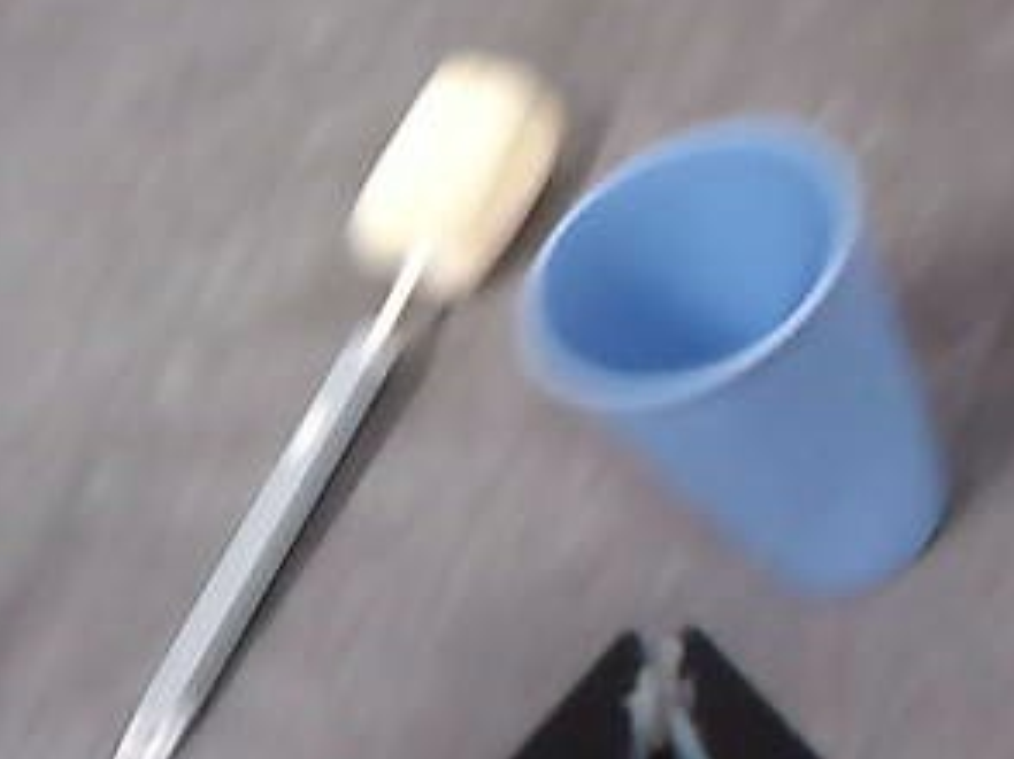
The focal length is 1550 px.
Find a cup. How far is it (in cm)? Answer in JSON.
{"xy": [708, 308], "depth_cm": 40.4}
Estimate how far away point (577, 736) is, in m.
0.108
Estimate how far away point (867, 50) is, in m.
0.535
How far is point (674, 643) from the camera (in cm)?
41.8
